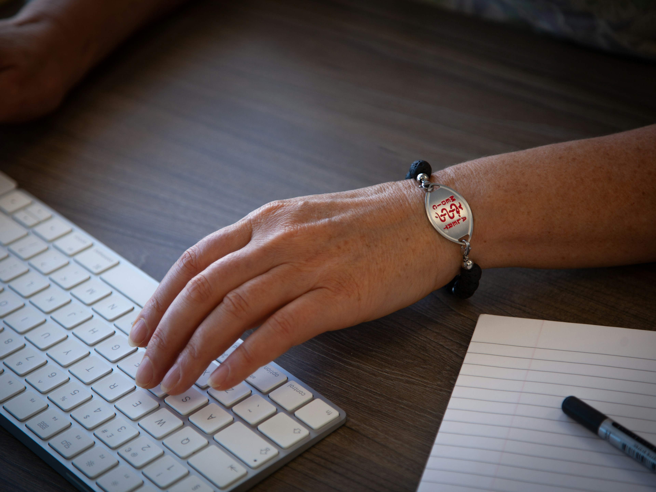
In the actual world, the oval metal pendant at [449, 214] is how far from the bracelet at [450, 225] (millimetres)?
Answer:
6 mm
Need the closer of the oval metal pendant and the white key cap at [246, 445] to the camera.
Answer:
The white key cap
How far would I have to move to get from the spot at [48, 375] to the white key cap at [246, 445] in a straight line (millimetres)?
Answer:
107 mm
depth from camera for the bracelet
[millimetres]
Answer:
402 mm
